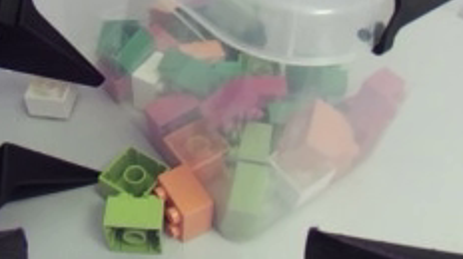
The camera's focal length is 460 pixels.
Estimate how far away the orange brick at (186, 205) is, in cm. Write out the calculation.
Physical size ~ 4.3 cm
Endpoints: (177, 165), (193, 237)
Size in pixels = sqrt((193 - 177)**2 + (237 - 165)**2) = 74 px
Distance = focal length * physical size / size in pixels = 460 * 4.3 / 74 = 26.7 cm
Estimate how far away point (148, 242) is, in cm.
25.7
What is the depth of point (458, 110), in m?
0.338
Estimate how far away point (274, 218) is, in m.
0.259
